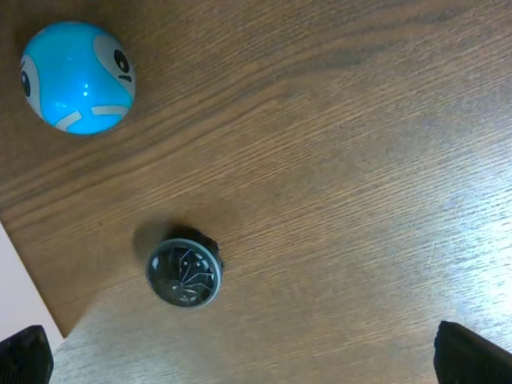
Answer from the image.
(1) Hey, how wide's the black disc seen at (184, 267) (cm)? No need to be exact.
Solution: ~5 centimetres
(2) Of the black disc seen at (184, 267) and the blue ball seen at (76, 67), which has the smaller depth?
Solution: the blue ball
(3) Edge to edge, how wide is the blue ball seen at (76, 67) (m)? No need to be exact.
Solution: ~0.06 metres
